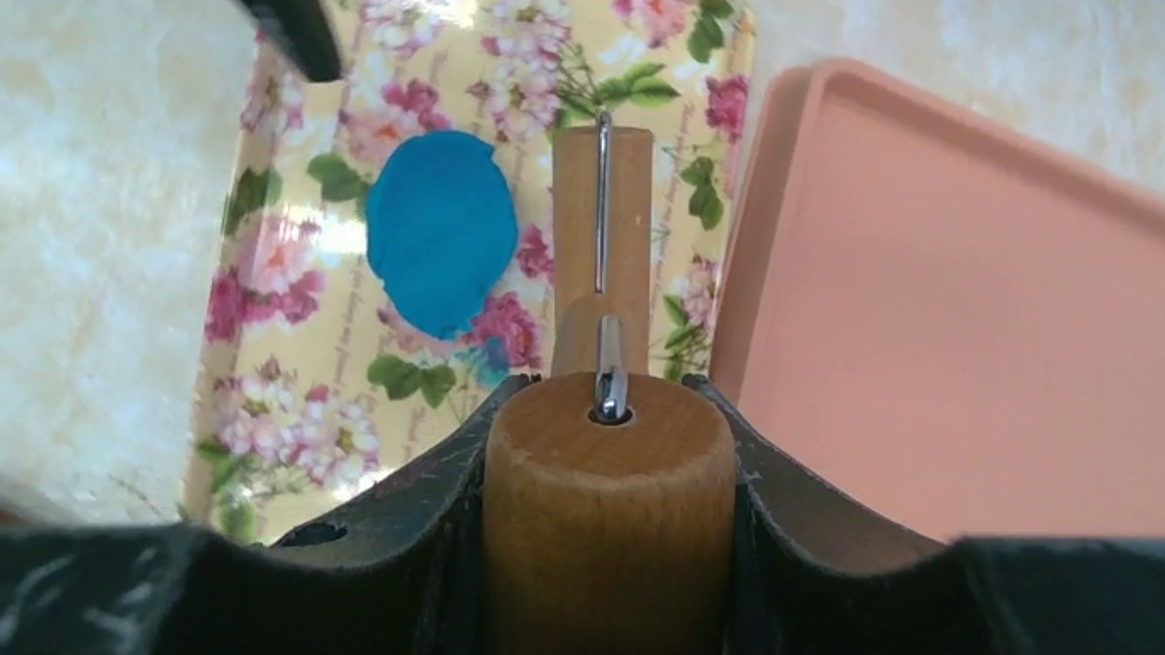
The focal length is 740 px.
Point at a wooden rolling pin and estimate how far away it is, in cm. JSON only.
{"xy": [611, 465], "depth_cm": 8.7}
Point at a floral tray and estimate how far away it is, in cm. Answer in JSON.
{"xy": [506, 27], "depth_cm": 33.2}
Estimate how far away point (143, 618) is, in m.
0.033
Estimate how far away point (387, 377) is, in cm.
31.7
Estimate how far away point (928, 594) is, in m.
0.041
